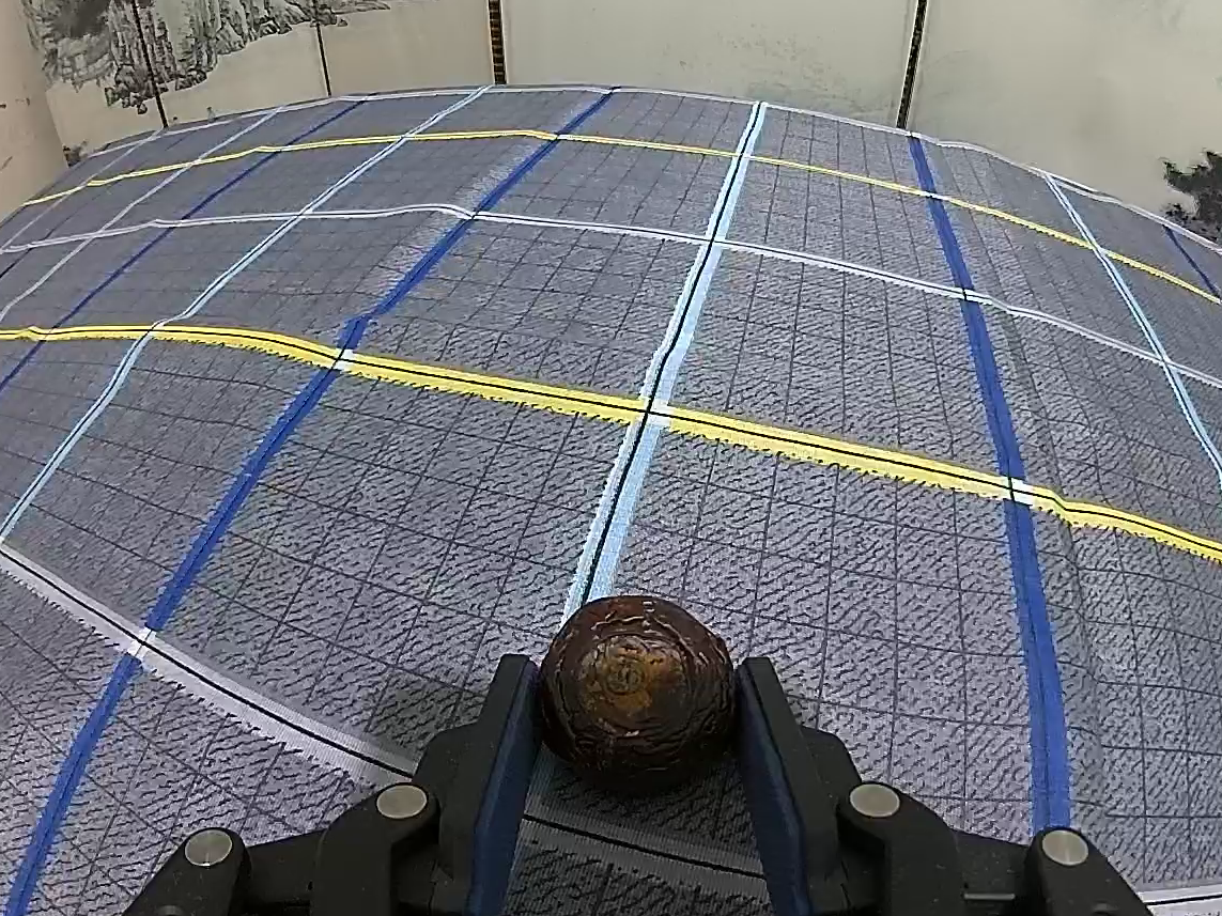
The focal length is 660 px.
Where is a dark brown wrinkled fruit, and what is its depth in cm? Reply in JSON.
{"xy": [636, 688], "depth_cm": 10.5}
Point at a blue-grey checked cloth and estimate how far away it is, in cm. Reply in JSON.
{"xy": [743, 384], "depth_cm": 18.6}
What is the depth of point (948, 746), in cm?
11.7
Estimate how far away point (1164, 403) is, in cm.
19.1
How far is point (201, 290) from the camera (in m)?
0.24
